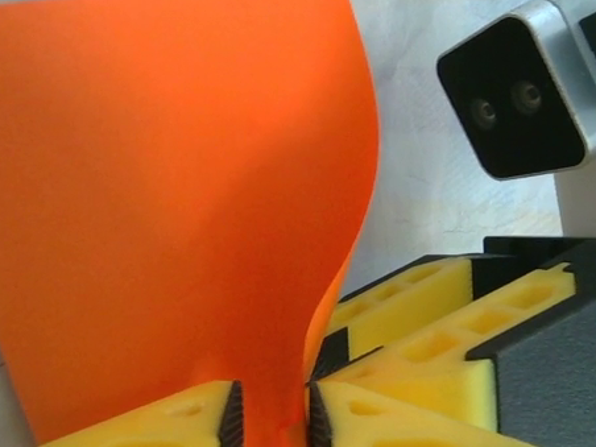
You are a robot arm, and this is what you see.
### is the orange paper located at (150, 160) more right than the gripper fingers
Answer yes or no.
No

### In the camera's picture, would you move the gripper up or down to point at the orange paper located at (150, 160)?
Up in the wrist-cam view.

